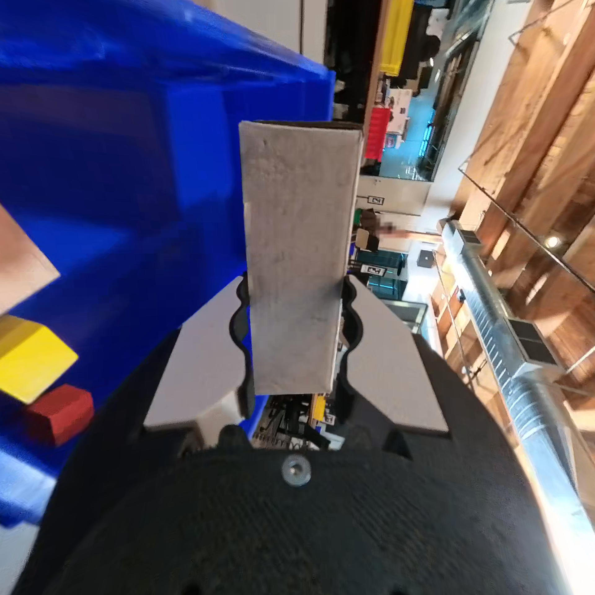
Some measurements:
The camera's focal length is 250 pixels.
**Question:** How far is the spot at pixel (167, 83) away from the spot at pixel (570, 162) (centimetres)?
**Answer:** ~495.5 centimetres

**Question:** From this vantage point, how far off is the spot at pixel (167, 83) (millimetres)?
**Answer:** It's about 161 millimetres away.

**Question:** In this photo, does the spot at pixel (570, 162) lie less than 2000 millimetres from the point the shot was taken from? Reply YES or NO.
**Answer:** NO

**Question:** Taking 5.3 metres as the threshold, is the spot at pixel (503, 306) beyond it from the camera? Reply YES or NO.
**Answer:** NO

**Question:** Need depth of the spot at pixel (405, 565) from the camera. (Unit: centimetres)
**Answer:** Roughly 3.9 centimetres.

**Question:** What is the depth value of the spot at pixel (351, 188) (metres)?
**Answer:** It's 0.114 metres away.

